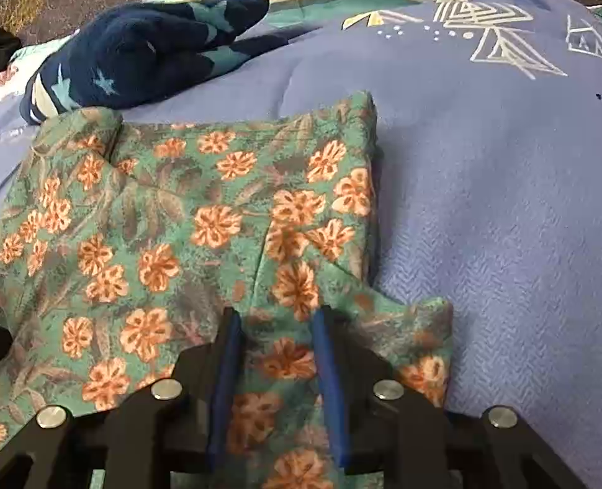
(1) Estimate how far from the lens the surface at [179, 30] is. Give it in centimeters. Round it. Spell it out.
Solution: twenty-seven centimetres
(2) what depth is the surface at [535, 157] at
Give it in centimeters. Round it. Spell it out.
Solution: sixteen centimetres
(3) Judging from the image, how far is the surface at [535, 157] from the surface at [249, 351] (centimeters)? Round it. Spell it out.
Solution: sixteen centimetres
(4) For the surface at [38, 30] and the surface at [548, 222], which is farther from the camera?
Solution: the surface at [38, 30]
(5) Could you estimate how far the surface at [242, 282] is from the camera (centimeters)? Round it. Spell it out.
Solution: twelve centimetres
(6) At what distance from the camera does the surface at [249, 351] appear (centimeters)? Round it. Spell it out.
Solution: eleven centimetres
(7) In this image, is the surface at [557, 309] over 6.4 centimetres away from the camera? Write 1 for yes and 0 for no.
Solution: 1
